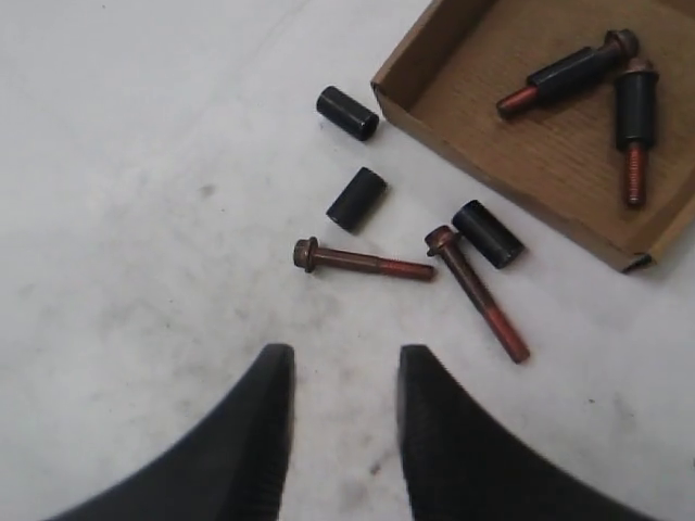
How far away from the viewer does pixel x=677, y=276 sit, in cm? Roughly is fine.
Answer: 25 centimeters
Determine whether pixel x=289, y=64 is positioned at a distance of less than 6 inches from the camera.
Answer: No
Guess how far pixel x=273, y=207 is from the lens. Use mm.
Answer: 307 millimeters
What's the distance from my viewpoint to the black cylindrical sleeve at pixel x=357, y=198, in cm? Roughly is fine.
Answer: 28 centimeters
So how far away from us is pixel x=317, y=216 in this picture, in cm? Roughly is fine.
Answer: 30 centimeters
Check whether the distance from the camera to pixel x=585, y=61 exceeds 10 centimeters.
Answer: Yes
